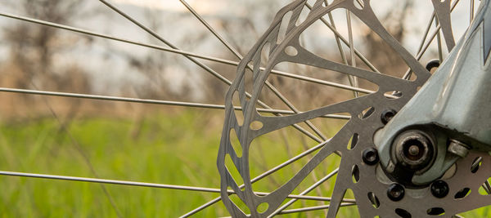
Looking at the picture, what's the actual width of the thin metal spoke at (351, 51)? ~2 mm
